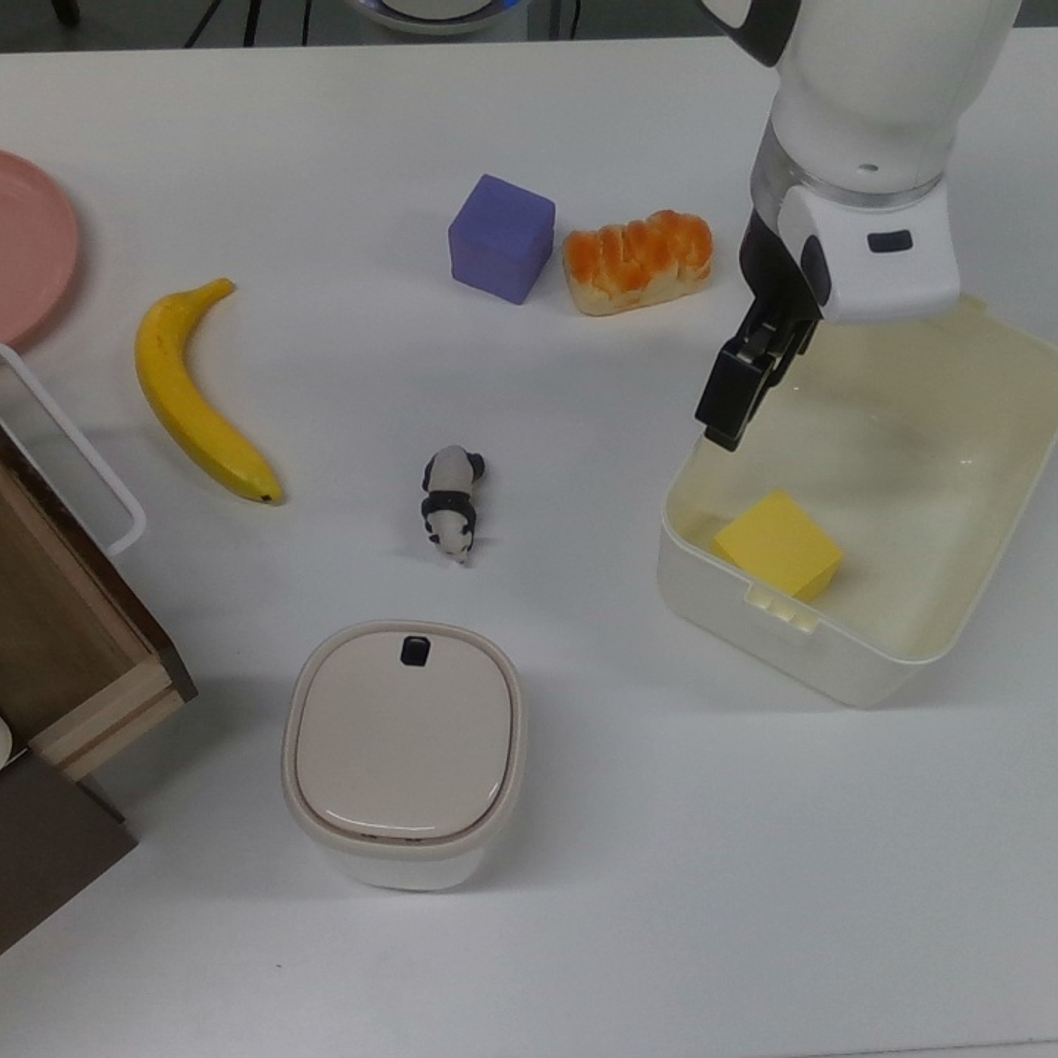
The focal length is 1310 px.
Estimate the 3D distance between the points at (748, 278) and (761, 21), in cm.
14.9
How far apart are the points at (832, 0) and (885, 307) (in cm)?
13.9
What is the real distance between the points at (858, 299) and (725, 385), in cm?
12.2
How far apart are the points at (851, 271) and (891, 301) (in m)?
0.024
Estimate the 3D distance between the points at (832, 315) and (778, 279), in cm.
7.5
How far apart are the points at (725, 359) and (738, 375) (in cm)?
1.1
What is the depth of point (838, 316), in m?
0.612
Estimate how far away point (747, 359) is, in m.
0.698
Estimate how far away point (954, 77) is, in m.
0.549
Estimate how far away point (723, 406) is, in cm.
74.2
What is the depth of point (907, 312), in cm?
61.5
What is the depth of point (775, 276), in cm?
68.1
